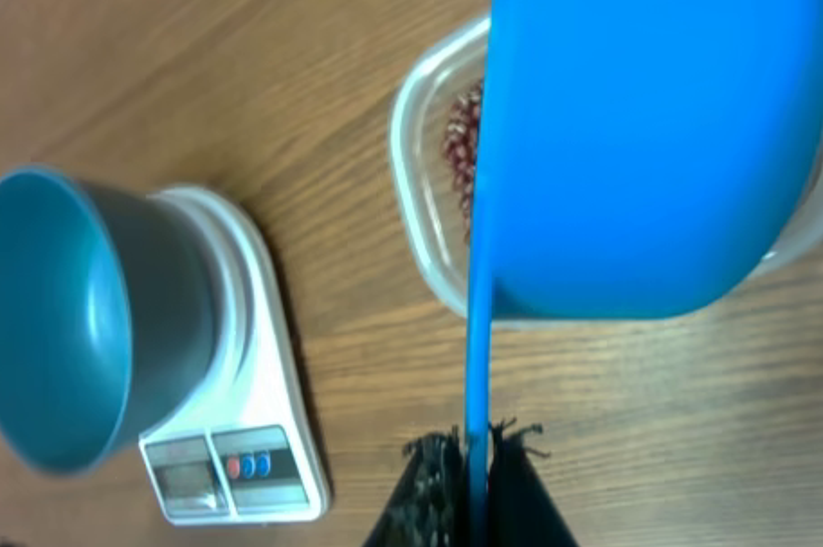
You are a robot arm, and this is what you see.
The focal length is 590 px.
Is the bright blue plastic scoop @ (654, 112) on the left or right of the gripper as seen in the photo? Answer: right
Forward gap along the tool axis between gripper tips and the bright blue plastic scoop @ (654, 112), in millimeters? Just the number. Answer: 7
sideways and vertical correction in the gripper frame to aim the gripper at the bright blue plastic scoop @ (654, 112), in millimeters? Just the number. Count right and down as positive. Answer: [23, -56]
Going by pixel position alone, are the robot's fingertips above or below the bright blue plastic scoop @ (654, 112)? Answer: below
